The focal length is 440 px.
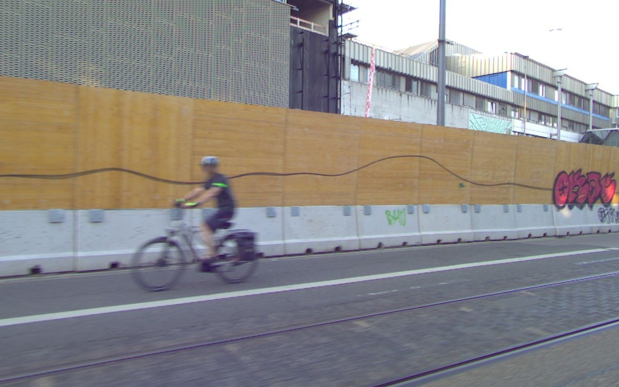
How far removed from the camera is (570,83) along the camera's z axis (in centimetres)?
6366

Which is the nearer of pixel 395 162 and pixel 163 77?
pixel 395 162

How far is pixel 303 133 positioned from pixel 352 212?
222cm

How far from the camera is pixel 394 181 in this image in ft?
36.7

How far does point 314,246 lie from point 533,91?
183 ft

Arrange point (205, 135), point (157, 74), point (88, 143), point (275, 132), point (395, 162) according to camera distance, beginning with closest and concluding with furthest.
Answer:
point (88, 143)
point (205, 135)
point (275, 132)
point (395, 162)
point (157, 74)

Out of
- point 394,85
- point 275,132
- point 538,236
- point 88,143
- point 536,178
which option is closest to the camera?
point 88,143

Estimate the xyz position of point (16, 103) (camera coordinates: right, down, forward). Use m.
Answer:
(-4.58, -1.35, 6.69)

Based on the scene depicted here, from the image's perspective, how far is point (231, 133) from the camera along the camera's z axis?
8763mm

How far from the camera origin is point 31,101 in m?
6.79

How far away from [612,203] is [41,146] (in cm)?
1868

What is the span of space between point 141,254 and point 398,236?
6168 mm

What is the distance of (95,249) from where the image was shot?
7.39 metres

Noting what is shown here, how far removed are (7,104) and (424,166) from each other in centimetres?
925

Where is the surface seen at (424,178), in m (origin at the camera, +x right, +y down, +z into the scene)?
(3.00, -0.37, 11.78)

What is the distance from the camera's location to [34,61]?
765 inches

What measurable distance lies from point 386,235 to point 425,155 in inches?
95.6

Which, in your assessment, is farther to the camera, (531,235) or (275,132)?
(531,235)

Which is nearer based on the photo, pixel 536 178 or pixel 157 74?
pixel 536 178

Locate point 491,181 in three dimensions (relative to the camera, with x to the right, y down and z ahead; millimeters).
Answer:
(5334, -360, 13254)

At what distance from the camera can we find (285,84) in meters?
29.1

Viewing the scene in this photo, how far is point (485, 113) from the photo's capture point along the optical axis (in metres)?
48.0

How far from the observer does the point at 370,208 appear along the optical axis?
10.8m
